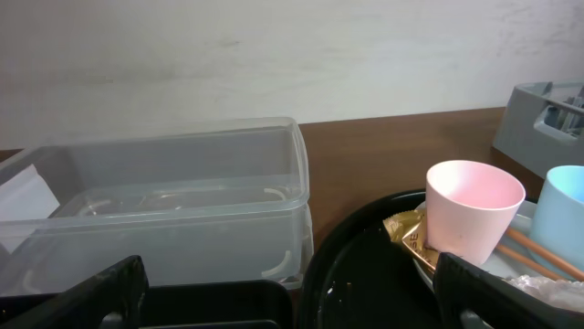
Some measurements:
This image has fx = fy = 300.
Q1. Which way along the left-right axis of the frame is the blue cup at (558, 218) from the hand?
A1. right

Q2. To bring the gold-brown wrapper to the plate at (499, 265), is the motion to the right or to the left in the image?
A2. right

Q3. So in this frame, is the gripper off to the left or the right of the pink cup at (475, 195)?
A3. left

